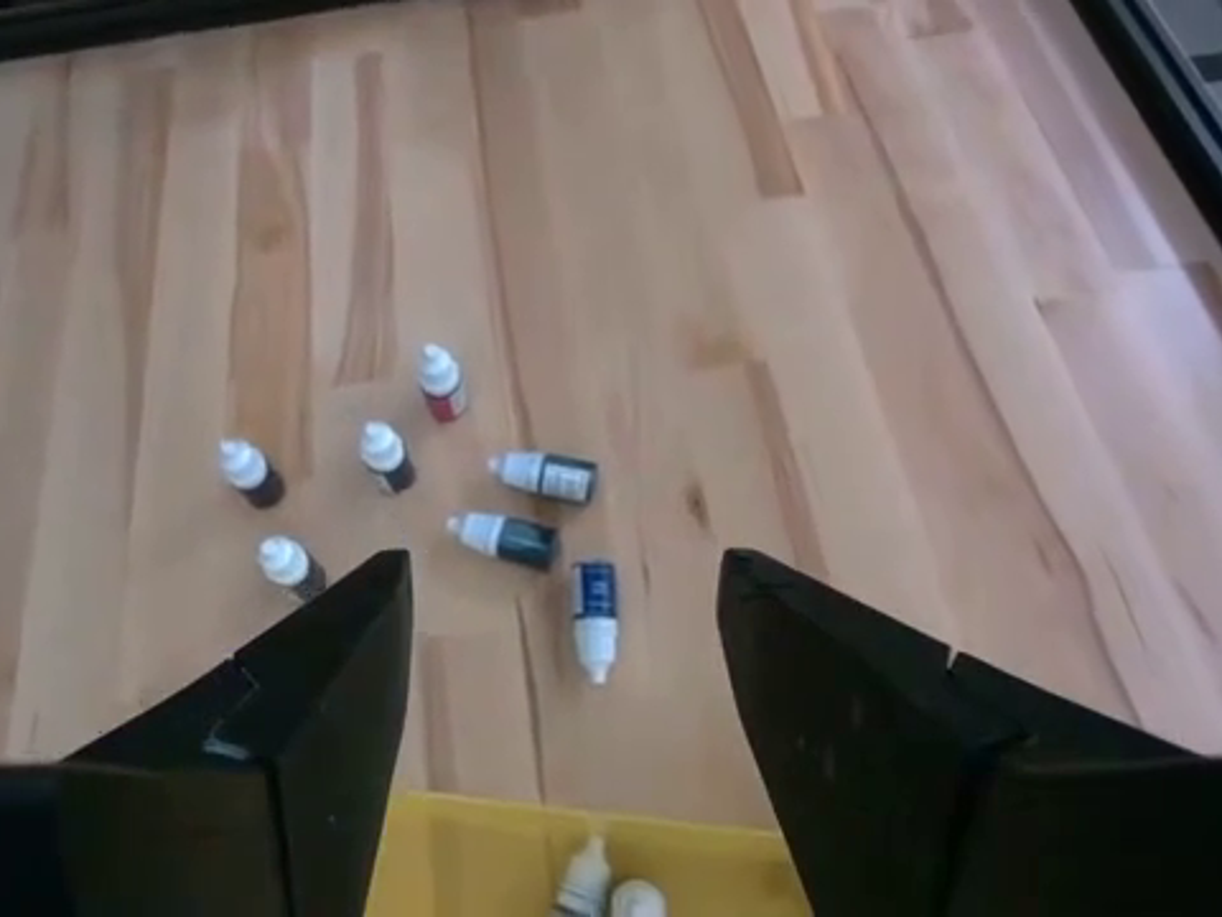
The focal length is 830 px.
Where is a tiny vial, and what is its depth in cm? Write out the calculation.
Pixel: (551, 475)
Edge pixels: (489, 461), (593, 485)
Span in the image = sqrt((593 - 489)**2 + (485 - 461)**2) = 107 px
Actual span ~ 4.8 cm
Depth = focal length * actual span / span in the image = 830 * 4.8 / 107 = 37.2 cm
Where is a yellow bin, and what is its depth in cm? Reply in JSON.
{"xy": [472, 852], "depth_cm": 31.4}
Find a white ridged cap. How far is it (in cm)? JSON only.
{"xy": [383, 441], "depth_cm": 35.0}
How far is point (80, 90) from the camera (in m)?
0.520
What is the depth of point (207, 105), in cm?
50.4
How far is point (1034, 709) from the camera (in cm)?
6.7
